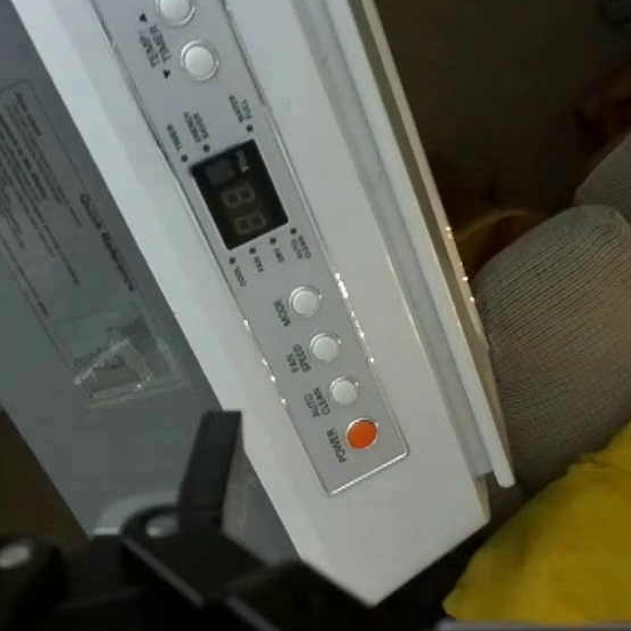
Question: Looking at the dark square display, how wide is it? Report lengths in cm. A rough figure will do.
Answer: approx. 3 cm

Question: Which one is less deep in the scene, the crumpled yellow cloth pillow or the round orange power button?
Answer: the round orange power button

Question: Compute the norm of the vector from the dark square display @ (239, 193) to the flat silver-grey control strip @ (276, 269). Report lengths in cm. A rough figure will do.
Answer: approx. 4 cm

